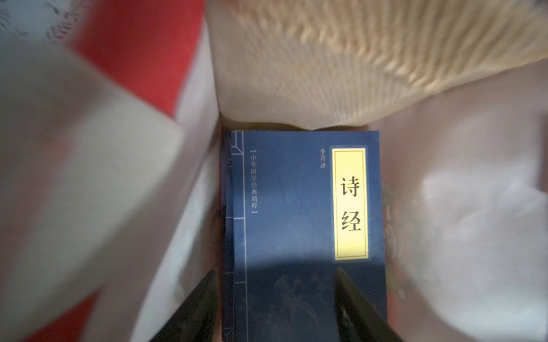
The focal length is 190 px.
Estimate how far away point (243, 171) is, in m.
0.150
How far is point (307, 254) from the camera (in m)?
0.151
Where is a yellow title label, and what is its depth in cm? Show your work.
Location: (350, 204)
Endpoints: (348, 148), (351, 259)
Size in the image = sqrt((351 - 348)**2 + (259 - 148)**2) = 111 px
True size ~ 8.2 cm
Distance from the camera = focal length * true size / size in the image = 190 * 8.2 / 111 = 14.0 cm
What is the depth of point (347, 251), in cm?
15.2
